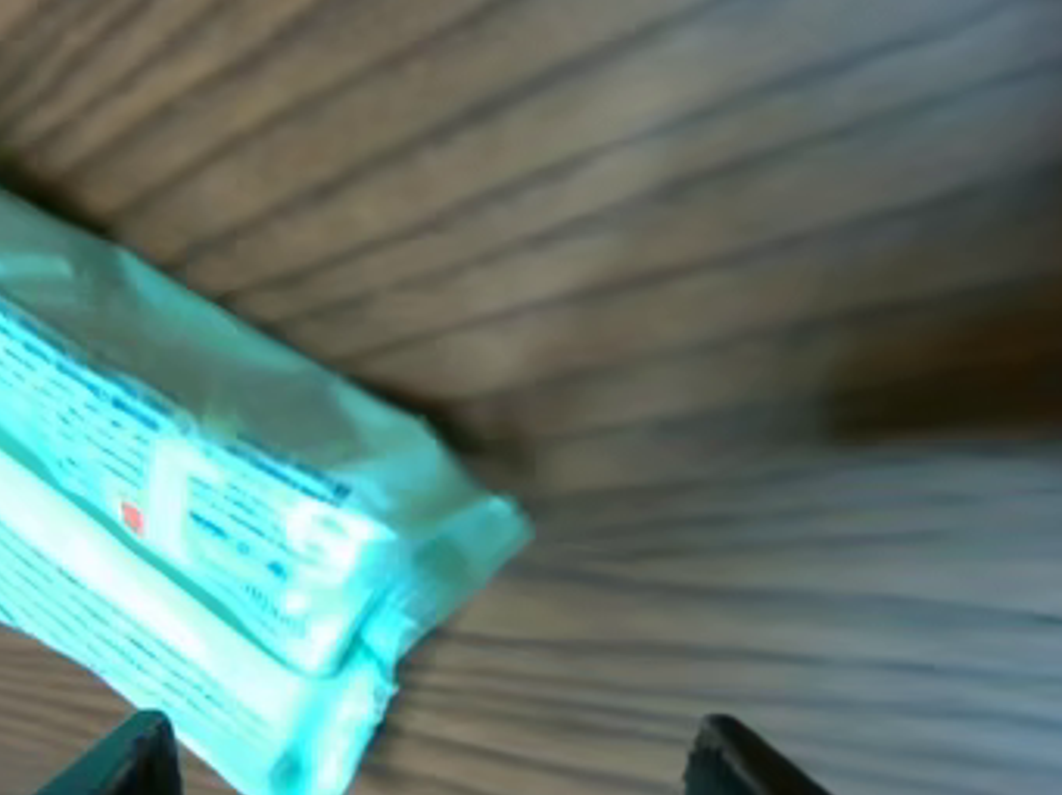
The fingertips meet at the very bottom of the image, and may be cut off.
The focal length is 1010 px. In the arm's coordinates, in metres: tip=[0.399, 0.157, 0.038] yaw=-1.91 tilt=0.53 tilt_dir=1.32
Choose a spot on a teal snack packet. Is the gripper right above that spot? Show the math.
Teal snack packet: at (163, 497)
Going straight down, the gripper lands at: (607, 529)
Gap right in the picture ≈ -0.053 m
Gap up in the picture ≈ 0.002 m
Picture right, in the arm's axes = (cos(yaw), sin(yaw)) = (cos(-1.91), sin(-1.91)) = (-0.333, -0.943)
Picture up, in the arm's axes = (-sin(yaw), cos(yaw)) = (0.943, -0.333)
Move = gap right * picture right + gap up * picture up = -0.053 * (-0.333, -0.943) + 0.002 * (0.943, -0.333) = (0.020, 0.049) m
Goal = tip + move = (0.399, 0.157) + (0.020, 0.049) = (0.419, 0.206) m
Length of the move = sqrt(0.020^2 + 0.049^2) = 0.053 m
Lined up (within 0.02 m)? 0.053 >= 0.02, so no
